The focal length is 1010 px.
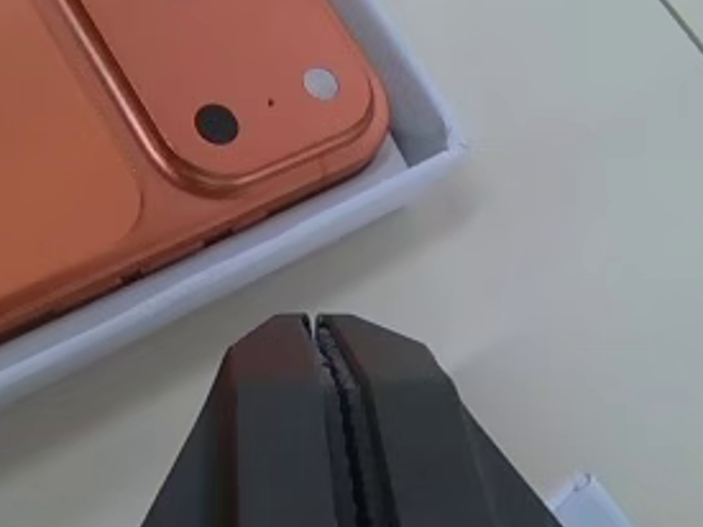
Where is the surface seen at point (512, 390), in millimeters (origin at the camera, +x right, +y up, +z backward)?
(27, -21, -173)

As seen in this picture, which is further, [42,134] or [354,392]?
[42,134]

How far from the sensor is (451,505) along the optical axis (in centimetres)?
6.8

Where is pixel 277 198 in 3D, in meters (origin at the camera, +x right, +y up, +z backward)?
(-0.011, 0.010, -0.150)

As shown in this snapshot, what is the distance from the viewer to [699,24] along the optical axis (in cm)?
24.2

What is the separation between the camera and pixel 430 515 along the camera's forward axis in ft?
0.217

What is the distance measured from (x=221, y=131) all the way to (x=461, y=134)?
0.050m

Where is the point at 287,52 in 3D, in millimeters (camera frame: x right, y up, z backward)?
(-10, 33, -158)

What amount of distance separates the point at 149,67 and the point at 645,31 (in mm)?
129

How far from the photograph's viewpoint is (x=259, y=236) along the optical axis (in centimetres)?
15.3

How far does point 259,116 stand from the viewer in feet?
0.495

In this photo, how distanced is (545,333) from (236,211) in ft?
0.213

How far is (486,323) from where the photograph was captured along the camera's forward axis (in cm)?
17.6

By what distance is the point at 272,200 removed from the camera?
0.489 feet

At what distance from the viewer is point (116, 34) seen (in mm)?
147

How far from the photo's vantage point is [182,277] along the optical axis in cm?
14.4

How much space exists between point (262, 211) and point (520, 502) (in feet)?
0.278
